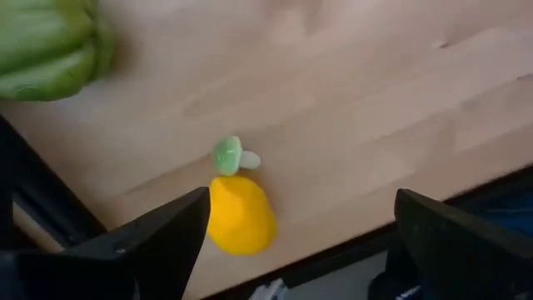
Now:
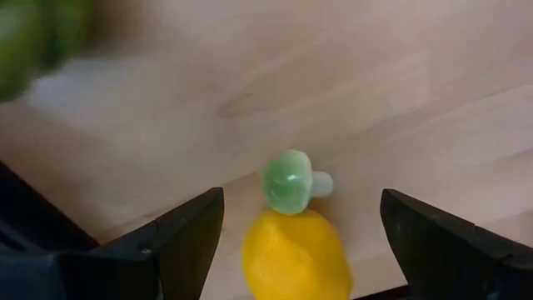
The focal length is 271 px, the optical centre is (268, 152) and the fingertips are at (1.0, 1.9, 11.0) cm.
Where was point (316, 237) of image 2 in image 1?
[246, 192]
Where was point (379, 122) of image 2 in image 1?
[287, 117]
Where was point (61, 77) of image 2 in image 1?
[83, 95]
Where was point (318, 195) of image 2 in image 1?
[248, 167]
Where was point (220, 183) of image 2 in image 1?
[184, 162]
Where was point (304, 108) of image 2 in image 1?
[239, 108]
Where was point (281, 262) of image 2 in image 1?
[225, 204]
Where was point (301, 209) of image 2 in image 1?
[236, 170]
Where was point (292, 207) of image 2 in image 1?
[230, 169]
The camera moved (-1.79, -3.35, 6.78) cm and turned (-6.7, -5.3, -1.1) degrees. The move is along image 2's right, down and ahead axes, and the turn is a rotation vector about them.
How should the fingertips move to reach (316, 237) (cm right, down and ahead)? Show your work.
Match in image 1: (246, 192)
Lens distortion: small
Without the rotation = (246, 192) rotated by (6.7, 5.3, 1.1) degrees = (271, 160)
Parallax in y = 160 − 237 = -77 px
Pixels from centre = 160 − 152 = 8 px
Depth = (focal length × move down − pixels from centre × move ahead) ÷ parallax = (271 × (-3.35) − 8 × 6.78) ÷ (-77) = (-907.85 − 54.24) ÷ (-77) = -962.09 ÷ (-77) = 12.5 cm
Right of the camera = (x − centre x) × depth ÷ focal length = (316 − 268) × 12.5 ÷ 271 = 2.2 cm
Down from the camera = (y − centre y) × depth ÷ focal length = (237 − 152) × 12.5 ÷ 271 = 3.9 cm
From the fingertips = (right, down, depth) − fingertips = (2.2, 3.9, 12.5) − (1.0, 1.9, 11.0) = (1.2, 2.0, 1.5) cm
Between the fingers? no
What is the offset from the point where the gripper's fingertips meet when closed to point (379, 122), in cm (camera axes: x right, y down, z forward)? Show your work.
Match in image 1: (287, 117)
Lens distortion: small
Without the rotation = (287, 117) rotated by (6.7, 5.3, 1.1) degrees = (314, 84)
Parallax in x = 314 − 379 = -65 px
Pixels from centre = 314 − 268 = 46 px
Depth = (focal length × move right − pixels from centre × move ahead) ÷ parallax = (271 × (-1.79) − 46 × 6.78) ÷ (-65) = (-485.09 − 311.88) ÷ (-65) = -796.97 ÷ (-65) = 12.3 cm
Right of the camera = (x − centre x) × depth ÷ focal length = (379 − 268) × 12.3 ÷ 271 = 5.0 cm
Down from the camera = (y − centre y) × depth ÷ focal length = (122 − 152) × 12.3 ÷ 271 = -1.4 cm
From the fingertips = (right, down, depth) − fingertips = (5.0, -1.4, 12.3) − (1.0, 1.9, 11.0) = (4.0, -3.3, 1.3) cm
Between the fingers? no
